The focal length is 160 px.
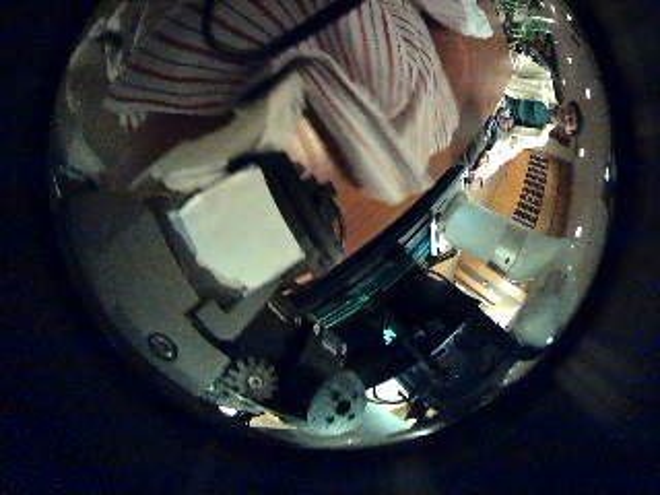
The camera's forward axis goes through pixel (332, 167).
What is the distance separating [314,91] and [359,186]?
0.181ft

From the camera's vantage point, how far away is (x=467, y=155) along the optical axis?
558 mm

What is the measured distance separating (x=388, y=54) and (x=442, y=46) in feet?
0.238

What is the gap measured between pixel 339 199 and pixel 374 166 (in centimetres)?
2.7

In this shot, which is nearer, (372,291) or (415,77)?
(415,77)

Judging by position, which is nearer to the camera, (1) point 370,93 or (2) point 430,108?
(1) point 370,93

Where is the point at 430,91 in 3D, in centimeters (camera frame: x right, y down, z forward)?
(7.0, -5.4, 9.3)

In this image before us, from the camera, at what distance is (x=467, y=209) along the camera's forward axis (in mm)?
224

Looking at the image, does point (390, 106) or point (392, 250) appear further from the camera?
point (392, 250)

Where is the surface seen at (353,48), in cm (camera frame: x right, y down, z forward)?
(1.0, -5.8, 6.4)

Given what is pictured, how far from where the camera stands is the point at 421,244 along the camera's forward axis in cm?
25.2

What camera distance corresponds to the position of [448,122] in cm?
11.1

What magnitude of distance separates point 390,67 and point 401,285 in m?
0.395

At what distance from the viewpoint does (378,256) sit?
20.9cm

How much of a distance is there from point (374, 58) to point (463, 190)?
1.054 ft

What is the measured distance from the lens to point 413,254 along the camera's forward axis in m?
0.251

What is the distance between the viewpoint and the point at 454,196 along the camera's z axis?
0.806ft

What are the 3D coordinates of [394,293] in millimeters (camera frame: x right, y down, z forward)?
(142, 289, 275)

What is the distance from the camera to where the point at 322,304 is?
0.629 ft

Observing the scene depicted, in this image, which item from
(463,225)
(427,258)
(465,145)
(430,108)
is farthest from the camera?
(427,258)

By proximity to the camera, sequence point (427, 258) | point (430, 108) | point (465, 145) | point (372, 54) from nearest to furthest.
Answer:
point (372, 54), point (430, 108), point (465, 145), point (427, 258)

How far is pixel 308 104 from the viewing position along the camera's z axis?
0.211ft
